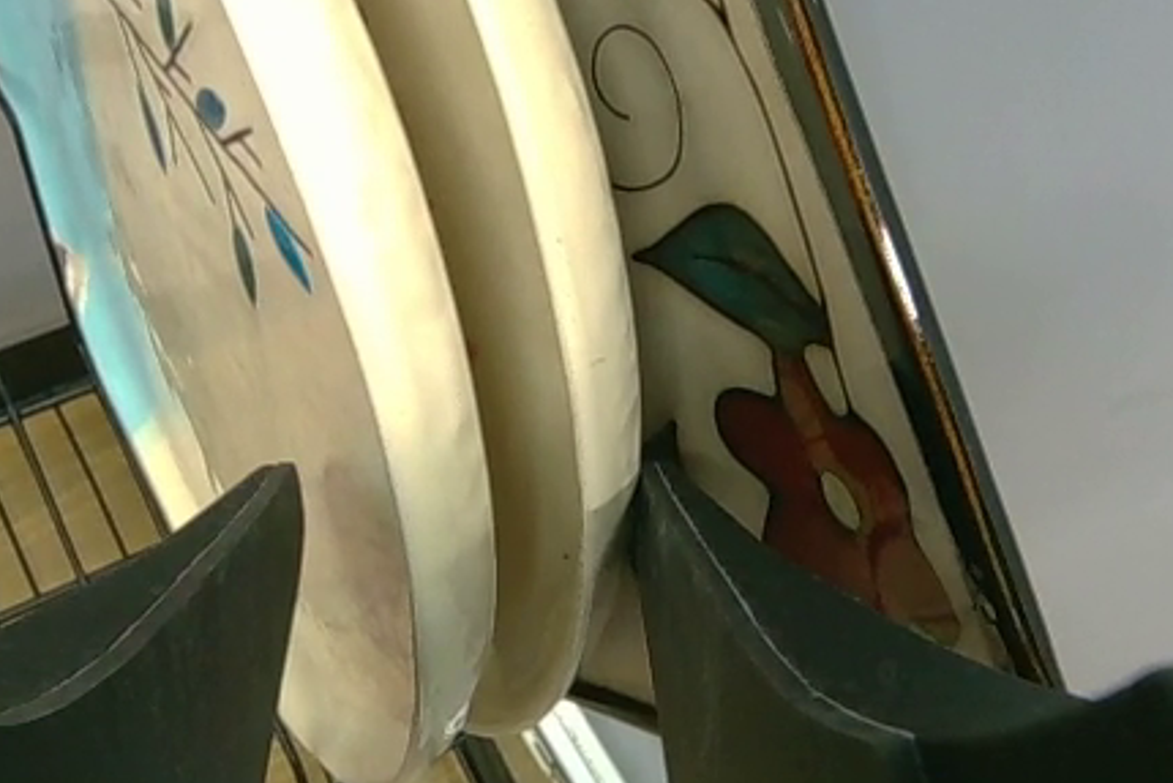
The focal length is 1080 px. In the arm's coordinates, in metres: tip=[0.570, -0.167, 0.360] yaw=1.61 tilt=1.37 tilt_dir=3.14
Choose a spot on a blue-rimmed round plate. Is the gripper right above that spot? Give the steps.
Blue-rimmed round plate: at (200, 233)
Where the gripper would land: (463, 488)
Error right in the image ~ -0.042 m
Error up in the image ~ 0.048 m
Image right, in the arm's axes = (cos(yaw), sin(yaw)) = (cos(1.61), sin(1.61)) = (-0.039, 0.999)
Image up, in the arm's axes = (-sin(yaw), cos(yaw)) = (-0.999, -0.039)
Move = error right * image right + error up * image up = -0.042 * (-0.039, 0.999) + 0.048 * (-0.999, -0.039) = (-0.046, -0.044) m
Goal = tip + move = (0.570, -0.167) + (-0.046, -0.044) = (0.524, -0.211) m
Length of the move = sqrt((-0.046)**2 + (-0.044)**2) = 0.064 m
Lined up (within 0.02 m)? 0.064 >= 0.02, so no
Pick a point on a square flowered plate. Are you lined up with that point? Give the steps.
Square flowered plate: at (773, 315)
Where the gripper would land: (463, 488)
Error right in the image ~ 0.030 m
Error up in the image ~ 0.010 m
Image right, in the arm's axes = (cos(yaw), sin(yaw)) = (cos(1.61), sin(1.61)) = (-0.039, 0.999)
Image up, in the arm's axes = (-sin(yaw), cos(yaw)) = (-0.999, -0.039)
Move = error right * image right + error up * image up = 0.030 * (-0.039, 0.999) + 0.010 * (-0.999, -0.039) = (-0.011, 0.030) m
Goal = tip + move = (0.570, -0.167) + (-0.011, 0.030) = (0.559, -0.137) m
Length of the move = sqrt((-0.011)**2 + 0.030**2) = 0.032 m
Lined up (within 0.02 m)? 0.032 >= 0.02, so no
